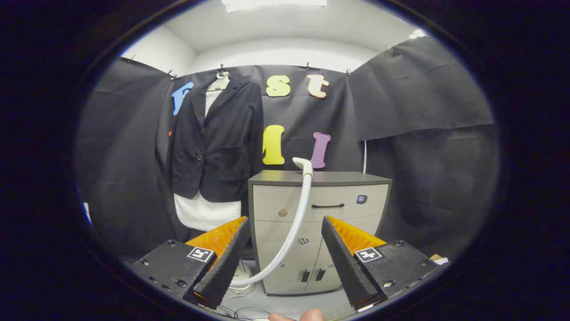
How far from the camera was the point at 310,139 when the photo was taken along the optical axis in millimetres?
1049

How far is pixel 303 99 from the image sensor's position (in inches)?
39.68

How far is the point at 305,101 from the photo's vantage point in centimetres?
100.6

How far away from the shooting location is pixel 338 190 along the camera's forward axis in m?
0.472

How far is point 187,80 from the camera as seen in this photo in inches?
35.07

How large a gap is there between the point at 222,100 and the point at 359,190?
682 millimetres

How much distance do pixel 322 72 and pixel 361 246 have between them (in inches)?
55.02

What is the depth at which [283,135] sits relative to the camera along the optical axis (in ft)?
3.331

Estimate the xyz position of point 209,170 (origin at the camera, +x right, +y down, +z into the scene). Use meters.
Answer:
(-0.308, 0.016, 0.509)

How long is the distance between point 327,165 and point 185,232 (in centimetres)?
158.3

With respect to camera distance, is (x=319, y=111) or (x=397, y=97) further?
(x=319, y=111)

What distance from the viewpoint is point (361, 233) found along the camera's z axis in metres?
0.094

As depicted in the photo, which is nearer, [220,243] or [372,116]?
[220,243]

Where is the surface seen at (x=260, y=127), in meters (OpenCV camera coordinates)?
(-0.121, -0.188, 0.592)

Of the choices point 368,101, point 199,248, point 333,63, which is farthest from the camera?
point 333,63

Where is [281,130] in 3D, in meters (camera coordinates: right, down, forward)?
(-0.053, -0.292, 1.002)

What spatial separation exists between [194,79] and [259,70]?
2.122 feet

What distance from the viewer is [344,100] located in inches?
41.39

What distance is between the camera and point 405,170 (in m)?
0.681

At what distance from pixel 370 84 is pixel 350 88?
0.822 ft

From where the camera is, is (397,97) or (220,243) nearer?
(220,243)

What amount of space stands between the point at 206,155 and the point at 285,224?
41.9 cm

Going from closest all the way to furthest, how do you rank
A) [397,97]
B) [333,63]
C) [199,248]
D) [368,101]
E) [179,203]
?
[199,248] → [179,203] → [397,97] → [368,101] → [333,63]
